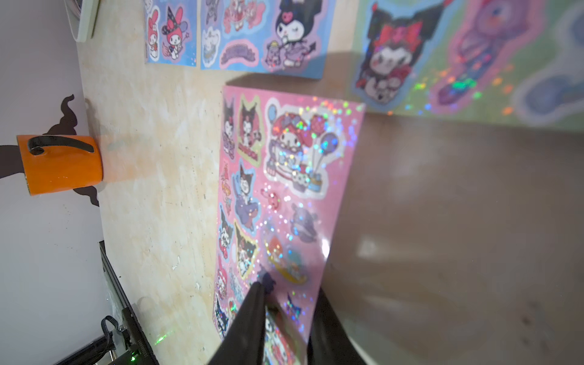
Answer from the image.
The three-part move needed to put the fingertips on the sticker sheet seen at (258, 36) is 1 cm to the left, 10 cm up and 4 cm forward.
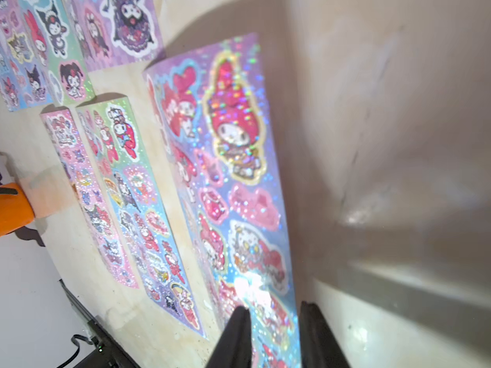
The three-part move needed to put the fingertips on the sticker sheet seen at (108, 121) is 11 cm to the left, 4 cm up and 10 cm forward.
